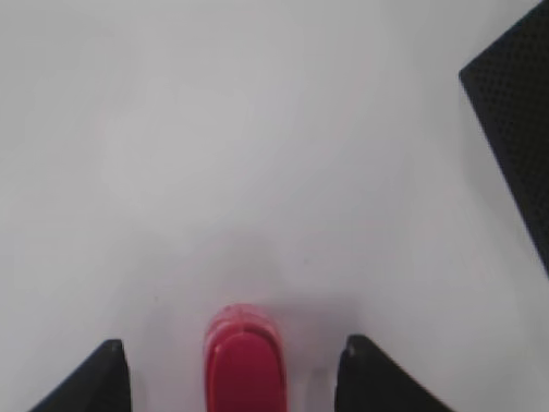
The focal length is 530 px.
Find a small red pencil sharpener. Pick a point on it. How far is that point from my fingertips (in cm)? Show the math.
Where the fingertips would meet: at (231, 353), depth ~ 12.1 cm
Small red pencil sharpener: at (245, 364), depth ~ 12.5 cm
Ahead = object depth - fingertip depth = 12.5 - 12.1 = 0.4 cm
Right of the fingertips ~ 0.3 cm
Down from the fingertips ~ 0.3 cm
Total distance = sqrt(ahead**2 + right**2 + down**2) = sqrt(0.4**2 + 0.3**2 + 0.3**2) = 0.6 cm
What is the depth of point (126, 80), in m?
0.166
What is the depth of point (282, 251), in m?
0.163
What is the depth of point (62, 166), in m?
0.163
